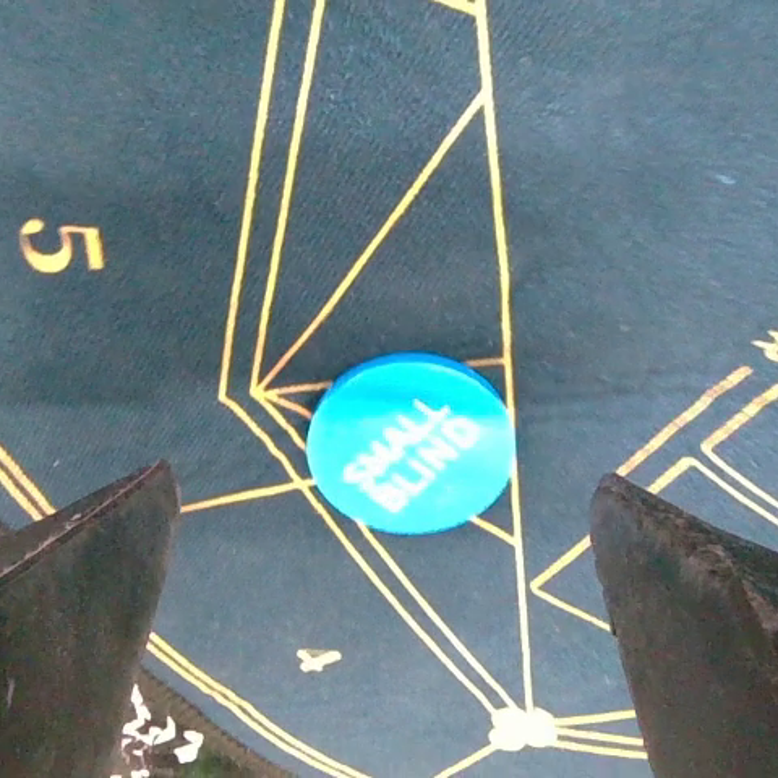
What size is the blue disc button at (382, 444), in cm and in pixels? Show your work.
Real size ≈ 5.0 cm
Opposite edges: (307, 444), (514, 444)
Apparent size = 514 - 307 = 207 px
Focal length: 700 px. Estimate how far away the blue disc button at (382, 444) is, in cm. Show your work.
Depth = focal length * real size / apparent size = 700 * 5.0 / 207 = 16.9 cm
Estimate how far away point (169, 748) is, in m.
0.264
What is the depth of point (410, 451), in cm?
16.8
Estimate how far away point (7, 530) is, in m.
0.198
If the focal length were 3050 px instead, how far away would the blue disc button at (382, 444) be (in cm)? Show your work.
Depth = focal length * real size / apparent size = 3050 * 5.0 / 207 = 73.7 cm
